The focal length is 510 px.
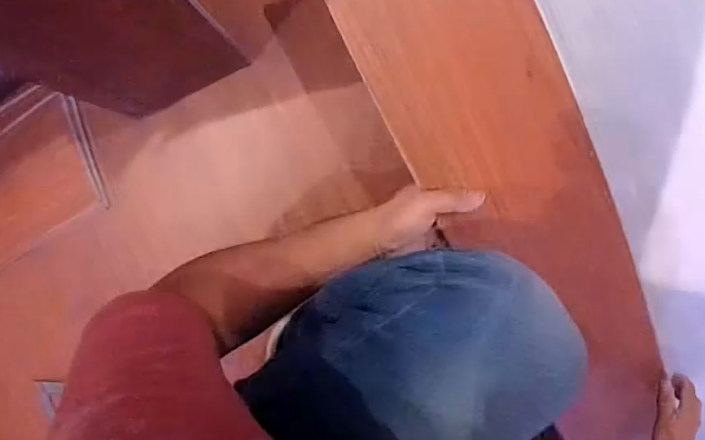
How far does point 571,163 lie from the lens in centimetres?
48.9

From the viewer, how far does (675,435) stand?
22.51 inches

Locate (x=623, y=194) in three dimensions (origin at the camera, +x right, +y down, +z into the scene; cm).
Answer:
(44.7, -3.3, 75.2)

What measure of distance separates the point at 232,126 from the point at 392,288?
1.471ft

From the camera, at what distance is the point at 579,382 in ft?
0.97

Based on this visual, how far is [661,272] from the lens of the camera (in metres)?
0.79

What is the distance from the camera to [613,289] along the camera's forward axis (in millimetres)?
536

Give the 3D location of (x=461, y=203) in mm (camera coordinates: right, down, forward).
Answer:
(106, -16, 486)

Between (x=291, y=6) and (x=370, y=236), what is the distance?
15.84 inches

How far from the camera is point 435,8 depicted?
1.427 feet

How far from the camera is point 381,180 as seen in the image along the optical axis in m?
0.72

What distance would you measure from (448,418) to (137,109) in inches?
23.01

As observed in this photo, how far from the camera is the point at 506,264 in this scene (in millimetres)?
320

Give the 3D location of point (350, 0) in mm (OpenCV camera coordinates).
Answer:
(-8, -198, 431)

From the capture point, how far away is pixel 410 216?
1.608 feet
